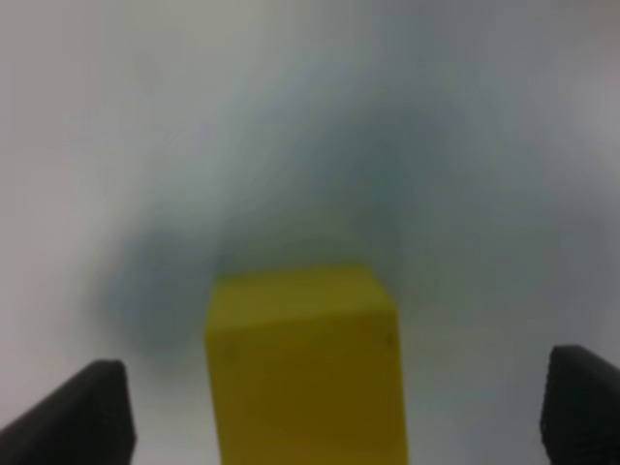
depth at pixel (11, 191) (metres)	0.14
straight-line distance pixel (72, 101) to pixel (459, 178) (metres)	0.10
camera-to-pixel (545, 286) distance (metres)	0.16
